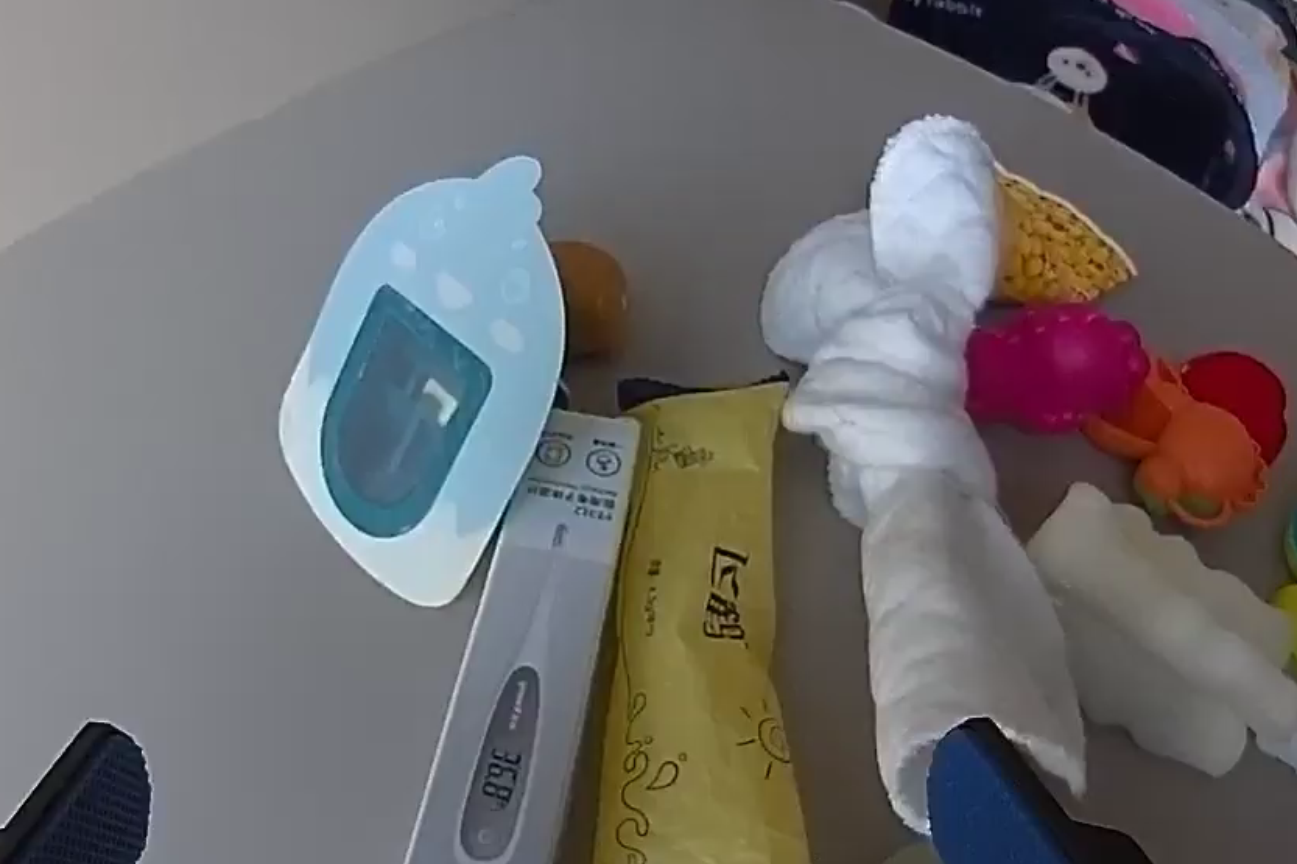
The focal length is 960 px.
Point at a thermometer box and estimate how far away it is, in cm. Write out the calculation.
Pixel: (495, 791)
Endpoints: (438, 748), (571, 781)
Size in pixels = sqrt((571 - 438)^2 + (781 - 748)^2) = 137 px
Physical size: about 2.7 cm
Distance = focal length * physical size / size in pixels = 960 * 2.7 / 137 = 18.9 cm
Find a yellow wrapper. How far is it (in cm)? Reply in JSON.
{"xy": [704, 667], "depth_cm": 20.1}
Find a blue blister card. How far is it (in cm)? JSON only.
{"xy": [424, 386], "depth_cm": 21.7}
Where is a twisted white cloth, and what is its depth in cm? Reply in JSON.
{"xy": [913, 464], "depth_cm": 21.9}
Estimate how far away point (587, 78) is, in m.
0.40
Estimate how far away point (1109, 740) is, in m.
0.21
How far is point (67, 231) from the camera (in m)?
0.33
